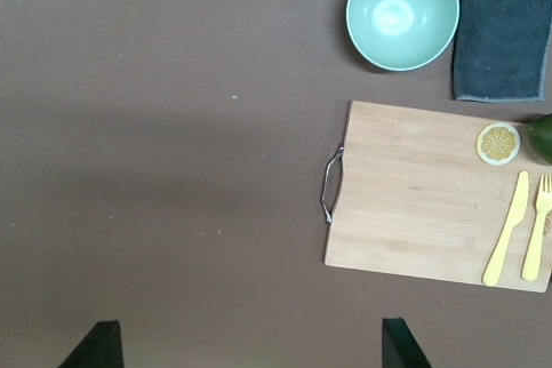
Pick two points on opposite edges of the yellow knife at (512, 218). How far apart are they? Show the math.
True size ≈ 16.4 cm
Edges: (489, 285), (527, 177)
Size in the image = √((527 - 489)² + (285 - 177)²) = 114 px
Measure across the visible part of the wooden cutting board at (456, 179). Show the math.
True size ≈ 23.4 cm
Edges: (444, 279), (465, 117)
Size in the image = √((465 - 444)² + (279 - 117)²) = 163 px
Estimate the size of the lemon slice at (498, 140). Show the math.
True size ≈ 5.8 cm
Edges: (498, 122), (498, 165)
Size in the image = 165 - 122 = 43 px
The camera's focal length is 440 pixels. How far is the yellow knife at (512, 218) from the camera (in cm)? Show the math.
Depth = focal length · true size / size in the image = 440 · 16.4 / 114 = 63.3 cm
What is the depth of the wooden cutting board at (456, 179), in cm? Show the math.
Depth = focal length · true size / size in the image = 440 · 23.4 / 163 = 63.2 cm
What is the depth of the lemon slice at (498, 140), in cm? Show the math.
Depth = focal length · true size / size in the image = 440 · 5.8 / 43 = 59.3 cm
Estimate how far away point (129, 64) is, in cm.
58.3
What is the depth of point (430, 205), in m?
0.61
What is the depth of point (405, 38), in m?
0.56
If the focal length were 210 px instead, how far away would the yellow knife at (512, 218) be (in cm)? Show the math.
Depth = focal length · true size / size in the image = 210 · 16.4 / 114 = 30.2 cm
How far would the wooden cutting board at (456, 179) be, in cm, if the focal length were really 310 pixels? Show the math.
Depth = focal length · true size / size in the image = 310 · 23.4 / 163 = 44.5 cm
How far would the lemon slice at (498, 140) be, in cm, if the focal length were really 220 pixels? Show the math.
Depth = focal length · true size / size in the image = 220 · 5.8 / 43 = 29.7 cm
